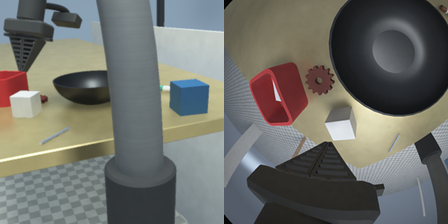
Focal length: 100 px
the bin at (286, 91) depth from viewpoint: 15.1 centimetres
d(the bowl at (393, 54), the block at (341, 123)): 14.4 centimetres
the gear at (324, 78) depth: 17.0 centimetres
distance camera to the block at (341, 123): 16.8 centimetres
which farther the spot at (370, 152) vs the spot at (370, 31): the spot at (370, 152)
